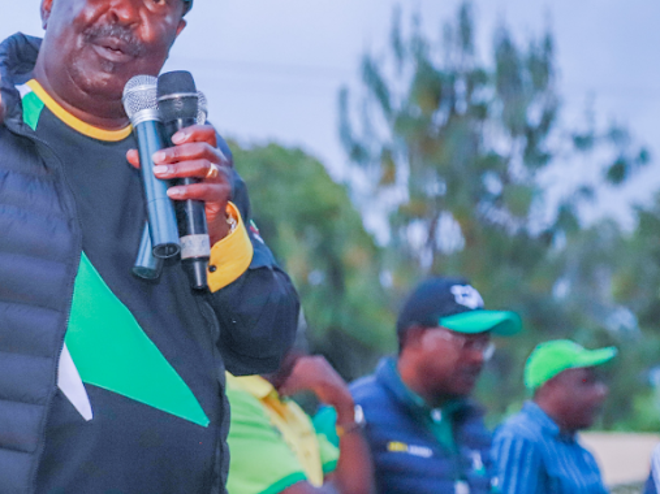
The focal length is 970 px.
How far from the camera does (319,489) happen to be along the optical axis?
3.11m

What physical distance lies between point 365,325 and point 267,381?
17.8m

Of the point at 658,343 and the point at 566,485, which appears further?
the point at 658,343

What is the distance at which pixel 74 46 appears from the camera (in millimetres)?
1967

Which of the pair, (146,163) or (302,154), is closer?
(146,163)

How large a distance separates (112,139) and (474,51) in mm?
21575

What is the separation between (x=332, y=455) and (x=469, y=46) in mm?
20048

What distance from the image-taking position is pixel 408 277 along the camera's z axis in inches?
802

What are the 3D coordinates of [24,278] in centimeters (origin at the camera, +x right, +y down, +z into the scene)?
(-54, 6, 168)

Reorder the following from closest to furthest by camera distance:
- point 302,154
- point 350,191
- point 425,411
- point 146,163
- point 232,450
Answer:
point 146,163
point 232,450
point 425,411
point 350,191
point 302,154

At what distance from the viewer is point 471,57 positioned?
2277 cm

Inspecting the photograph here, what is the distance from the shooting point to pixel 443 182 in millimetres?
21600

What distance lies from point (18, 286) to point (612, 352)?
4.31m

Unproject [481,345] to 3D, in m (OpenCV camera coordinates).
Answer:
(0.63, 0.41, 4.12)

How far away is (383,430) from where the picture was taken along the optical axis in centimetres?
390

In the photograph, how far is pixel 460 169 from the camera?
21.5m

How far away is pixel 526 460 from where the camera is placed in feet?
15.0

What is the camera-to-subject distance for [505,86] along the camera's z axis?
22.4m

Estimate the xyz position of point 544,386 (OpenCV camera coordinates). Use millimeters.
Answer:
(1120, 731, 5146)

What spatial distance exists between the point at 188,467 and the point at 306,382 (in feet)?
6.27

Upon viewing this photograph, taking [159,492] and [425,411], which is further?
[425,411]

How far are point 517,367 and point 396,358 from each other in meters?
17.7

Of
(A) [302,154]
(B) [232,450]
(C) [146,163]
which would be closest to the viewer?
(C) [146,163]
